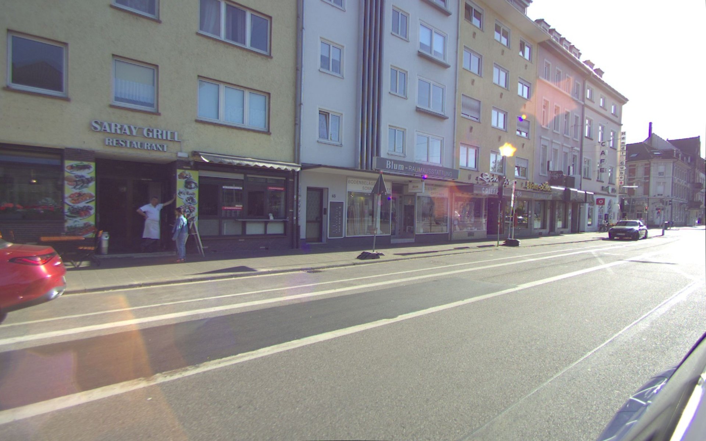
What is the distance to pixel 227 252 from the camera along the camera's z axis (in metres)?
12.2

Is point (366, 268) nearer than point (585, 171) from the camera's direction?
Yes

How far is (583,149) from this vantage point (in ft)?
111

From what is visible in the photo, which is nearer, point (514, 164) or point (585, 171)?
point (514, 164)

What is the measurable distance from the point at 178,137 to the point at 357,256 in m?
6.84

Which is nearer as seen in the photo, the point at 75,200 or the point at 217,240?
the point at 75,200

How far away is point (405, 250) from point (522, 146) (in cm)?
1640

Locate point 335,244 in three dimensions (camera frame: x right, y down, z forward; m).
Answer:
(-0.55, 1.13, 15.48)

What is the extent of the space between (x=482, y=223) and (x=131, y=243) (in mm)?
19616

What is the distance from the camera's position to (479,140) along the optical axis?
2241 centimetres

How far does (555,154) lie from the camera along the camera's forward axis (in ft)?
99.1

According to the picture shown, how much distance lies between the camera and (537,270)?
10314 mm

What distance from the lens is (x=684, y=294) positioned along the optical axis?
23.6ft

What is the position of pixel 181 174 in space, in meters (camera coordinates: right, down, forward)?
(-5.26, -1.27, 11.48)

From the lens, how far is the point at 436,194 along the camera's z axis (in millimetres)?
19639

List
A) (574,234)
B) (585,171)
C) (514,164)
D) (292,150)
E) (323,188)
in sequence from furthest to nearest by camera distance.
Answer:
(585,171)
(574,234)
(514,164)
(323,188)
(292,150)

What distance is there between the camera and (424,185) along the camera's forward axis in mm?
17194

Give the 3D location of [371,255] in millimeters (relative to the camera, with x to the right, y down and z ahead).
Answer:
(822, 1318, 12630)

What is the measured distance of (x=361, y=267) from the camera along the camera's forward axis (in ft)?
35.5

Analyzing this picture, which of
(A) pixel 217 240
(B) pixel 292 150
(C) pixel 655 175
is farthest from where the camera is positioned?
(C) pixel 655 175

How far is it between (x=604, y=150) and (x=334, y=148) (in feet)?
108

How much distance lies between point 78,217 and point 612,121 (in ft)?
154

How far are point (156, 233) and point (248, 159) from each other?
4.79 meters
